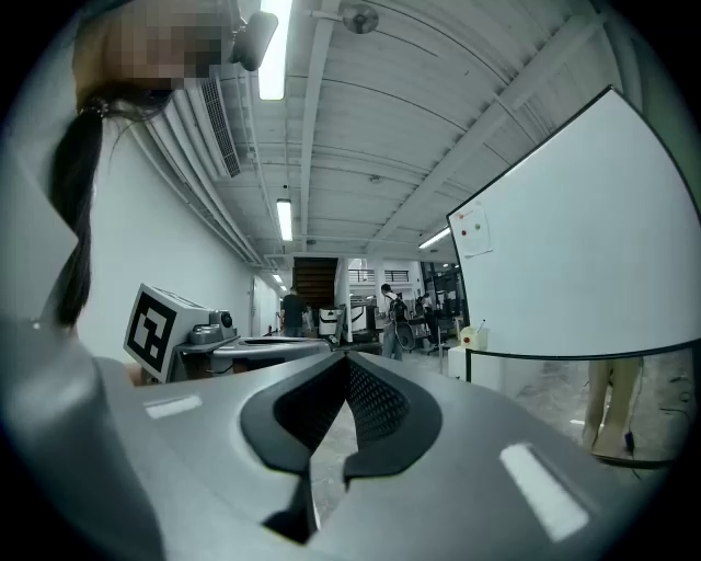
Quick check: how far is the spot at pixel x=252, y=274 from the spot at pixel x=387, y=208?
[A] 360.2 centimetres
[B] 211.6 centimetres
A
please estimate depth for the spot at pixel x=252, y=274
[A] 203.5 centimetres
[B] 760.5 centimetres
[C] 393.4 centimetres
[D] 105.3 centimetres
C
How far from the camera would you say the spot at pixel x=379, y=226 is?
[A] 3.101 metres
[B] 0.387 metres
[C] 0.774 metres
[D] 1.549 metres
A
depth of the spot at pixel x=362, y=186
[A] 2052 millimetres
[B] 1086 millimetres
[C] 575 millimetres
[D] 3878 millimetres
A
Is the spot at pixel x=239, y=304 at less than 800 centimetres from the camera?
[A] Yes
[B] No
A
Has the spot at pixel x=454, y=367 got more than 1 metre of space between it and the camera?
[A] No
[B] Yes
B
